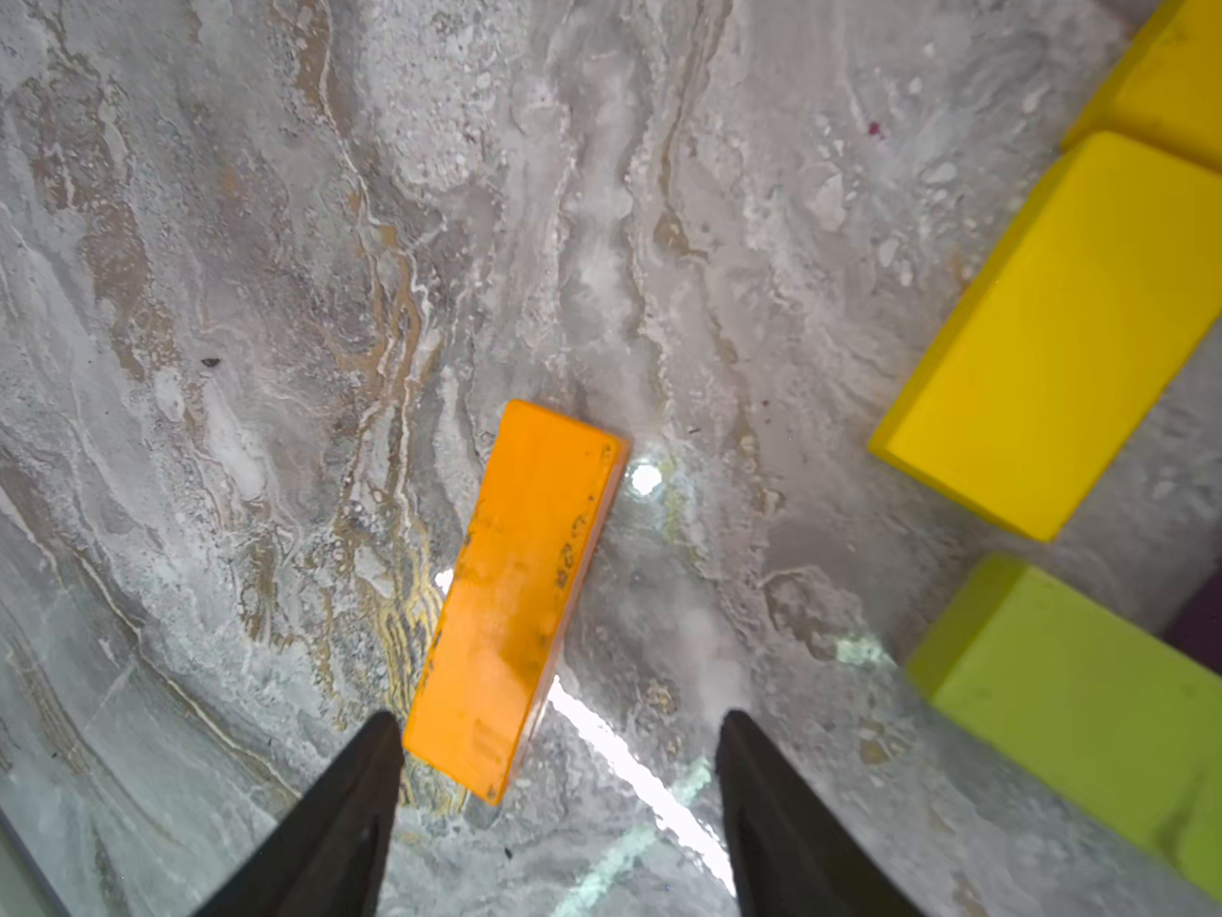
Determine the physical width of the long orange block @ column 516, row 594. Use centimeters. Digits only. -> 3.0
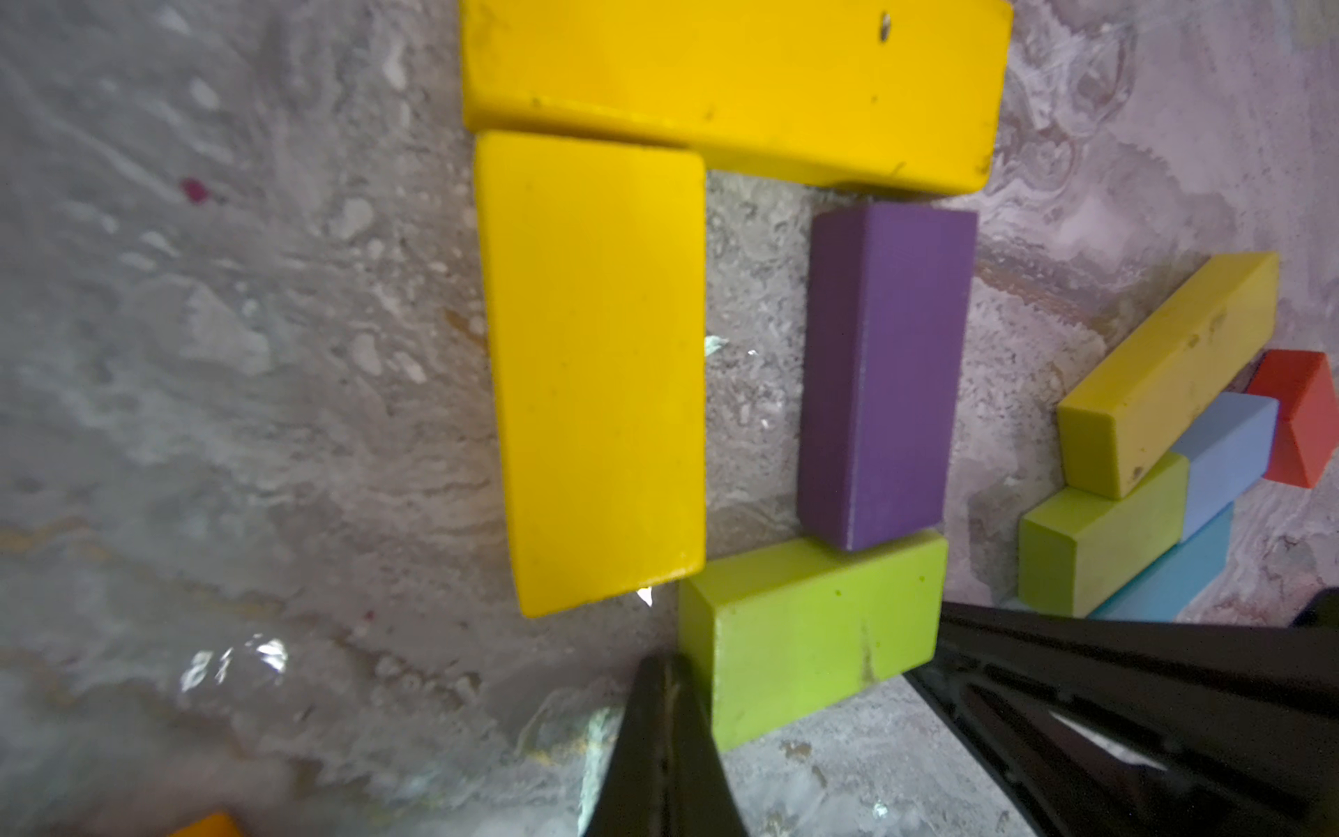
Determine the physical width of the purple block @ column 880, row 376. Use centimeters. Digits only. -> 3.1
